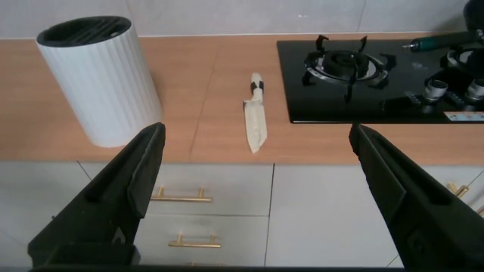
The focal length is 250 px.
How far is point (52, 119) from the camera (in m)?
0.556
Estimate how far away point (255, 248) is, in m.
0.831
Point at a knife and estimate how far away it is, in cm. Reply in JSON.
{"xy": [255, 123], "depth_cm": 49.7}
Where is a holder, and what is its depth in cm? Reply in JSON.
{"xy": [99, 79], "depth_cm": 38.2}
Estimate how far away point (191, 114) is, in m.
0.545
